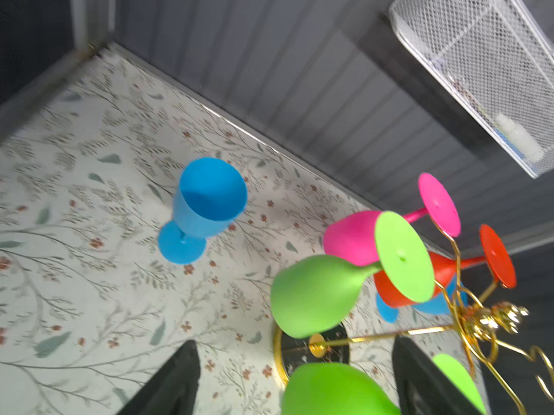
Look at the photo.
relative depth point (117, 61) wrt point (302, 414) - 30 cm
camera-to-point (452, 390) distance - 6 cm
camera-to-point (411, 181) distance - 69 cm
point (400, 9) distance to camera - 35 cm
